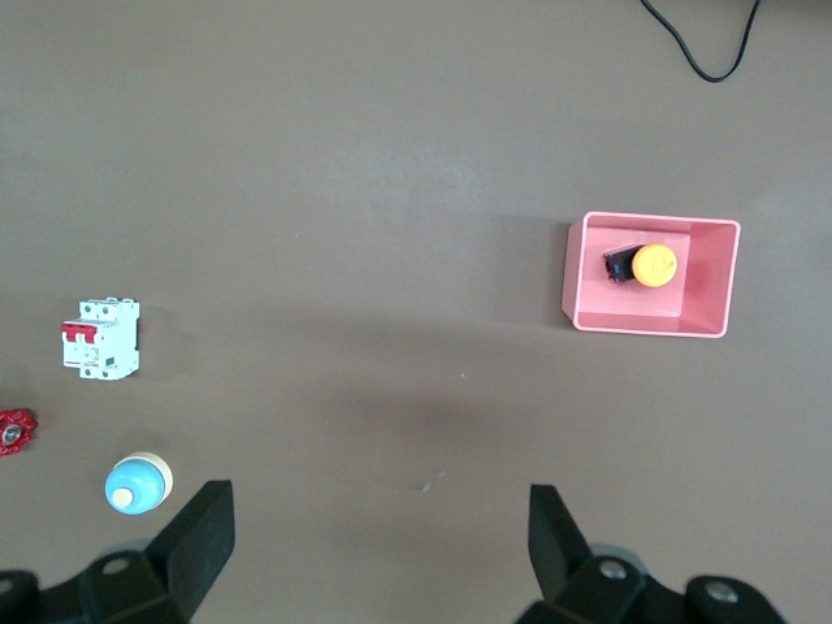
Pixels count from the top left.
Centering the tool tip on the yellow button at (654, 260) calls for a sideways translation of 22.3 centimeters to the right.
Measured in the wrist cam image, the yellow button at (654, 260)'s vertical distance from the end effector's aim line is 7.4 centimeters up.
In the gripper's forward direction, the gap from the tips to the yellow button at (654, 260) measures 29.1 centimeters.
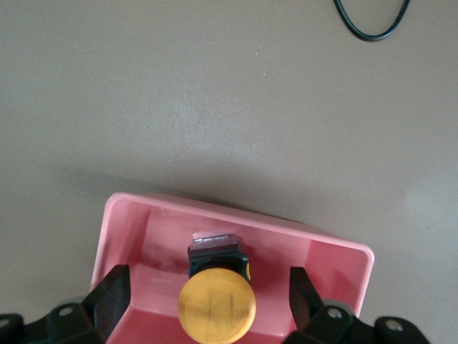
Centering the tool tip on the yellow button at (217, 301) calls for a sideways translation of 0.4 centimeters to the right.
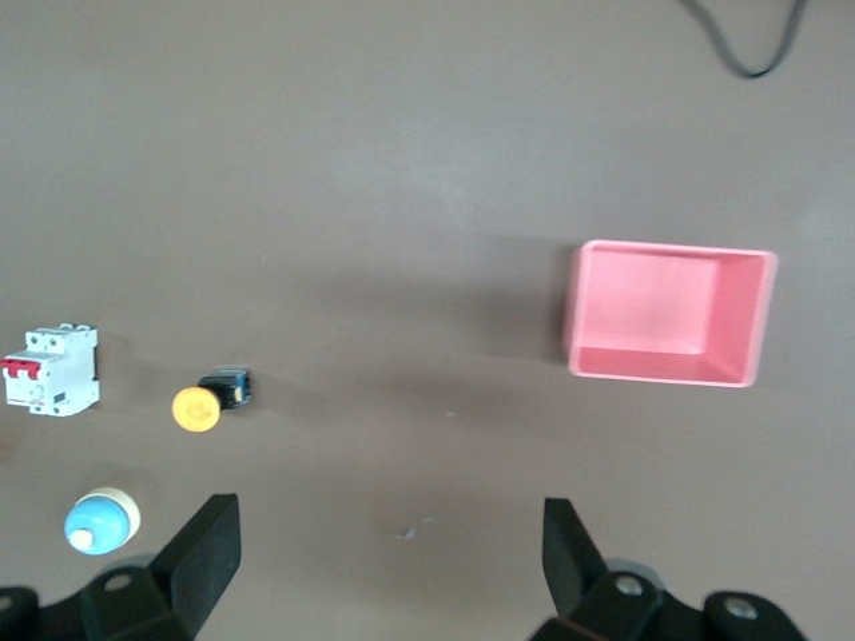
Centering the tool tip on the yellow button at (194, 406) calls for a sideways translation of 18.4 centimeters to the left.
